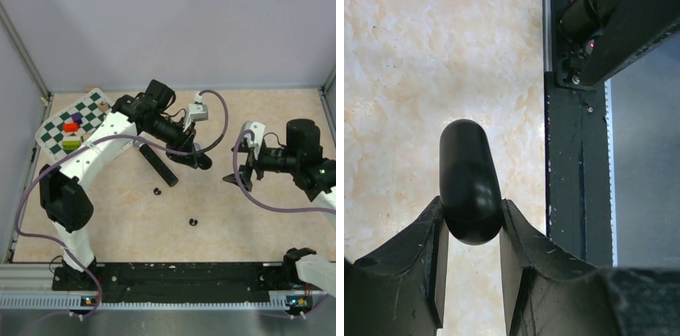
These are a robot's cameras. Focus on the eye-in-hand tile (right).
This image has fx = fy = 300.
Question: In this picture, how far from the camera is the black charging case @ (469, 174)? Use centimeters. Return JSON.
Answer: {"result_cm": 11.7}

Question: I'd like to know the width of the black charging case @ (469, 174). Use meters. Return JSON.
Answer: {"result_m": 0.023}

